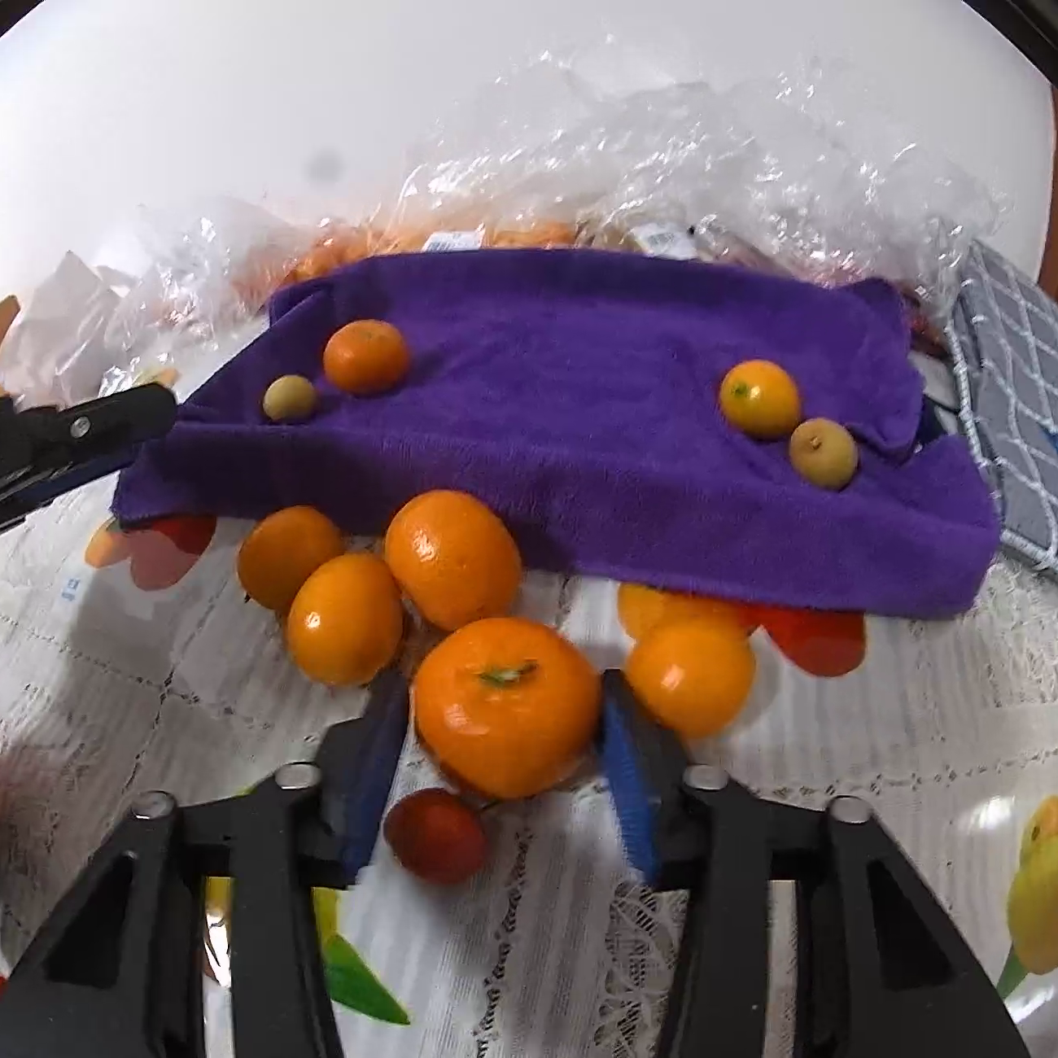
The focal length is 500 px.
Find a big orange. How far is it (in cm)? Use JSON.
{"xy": [506, 717], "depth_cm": 9.6}
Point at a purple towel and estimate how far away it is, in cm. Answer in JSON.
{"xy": [573, 391], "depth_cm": 21.5}
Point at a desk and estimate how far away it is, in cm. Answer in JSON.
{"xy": [857, 772], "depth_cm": 10.1}
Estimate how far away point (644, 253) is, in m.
0.255
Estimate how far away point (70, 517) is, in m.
0.213
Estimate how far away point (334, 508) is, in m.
0.170
